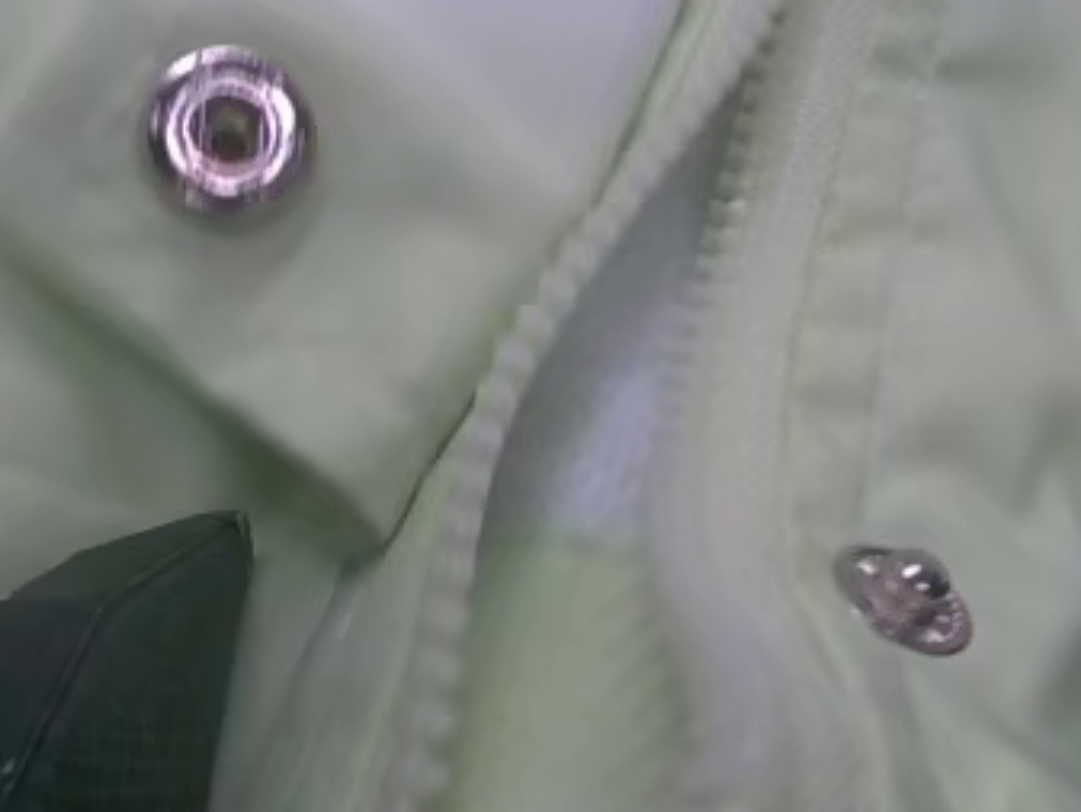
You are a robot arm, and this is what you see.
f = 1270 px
<question>Tell me which way the metal snap should move sideways to be centred in the frame.
[a] left
[b] right</question>
<answer>[b] right</answer>
<question>Is the metal snap narrow enough for gripper fingers that max out at 2.8 cm?
[a] No
[b] Yes</question>
<answer>[b] Yes</answer>
